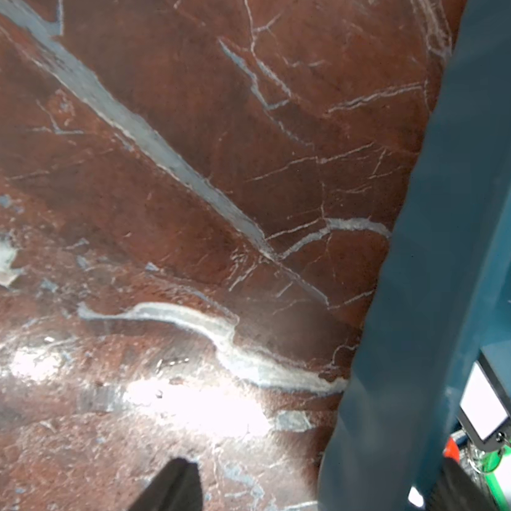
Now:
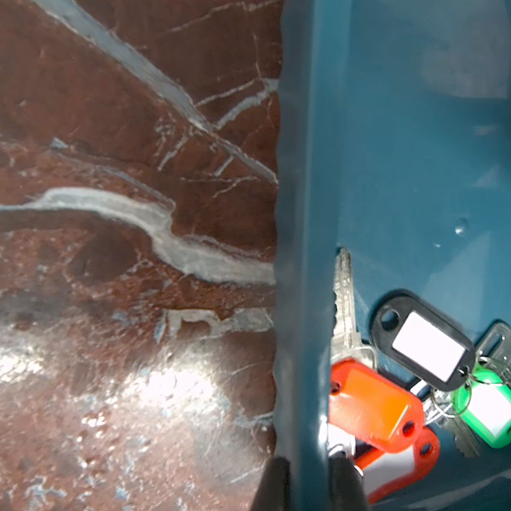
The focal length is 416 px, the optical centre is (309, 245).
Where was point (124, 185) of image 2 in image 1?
[199, 302]
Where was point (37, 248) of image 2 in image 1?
[122, 350]
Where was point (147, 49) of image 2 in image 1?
[233, 193]
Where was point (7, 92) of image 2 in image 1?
[117, 226]
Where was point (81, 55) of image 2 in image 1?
[179, 197]
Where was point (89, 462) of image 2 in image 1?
out of view
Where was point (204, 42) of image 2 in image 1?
[280, 188]
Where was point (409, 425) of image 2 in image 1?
out of view
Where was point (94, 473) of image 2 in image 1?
out of view
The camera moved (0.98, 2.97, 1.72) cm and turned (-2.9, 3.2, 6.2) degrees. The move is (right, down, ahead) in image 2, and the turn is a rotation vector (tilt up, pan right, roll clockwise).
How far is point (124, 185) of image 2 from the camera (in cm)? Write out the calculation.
In image 1: (199, 302)
Lens distortion: small
With the camera's turn undone = (199, 302) rotated by (2.9, -3.2, -6.2) degrees = (180, 294)
Disparity in y = 294 - 185 = 109 px
Pixels from centre = 294 - 245 = 49 px
Depth = (focal length * move down - pixels from centre * move ahead) / disparity = (416 * 2.97 - 49 * 1.72) / 109 = (1235.52 - 84.28) / 109 = 1151.24 / 109 = 10.6 cm
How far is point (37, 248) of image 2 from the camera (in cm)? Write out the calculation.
In image 1: (122, 350)
Lens distortion: small, but non-square pixels can throw off triangulation
Estimated depth: about 10.9 cm
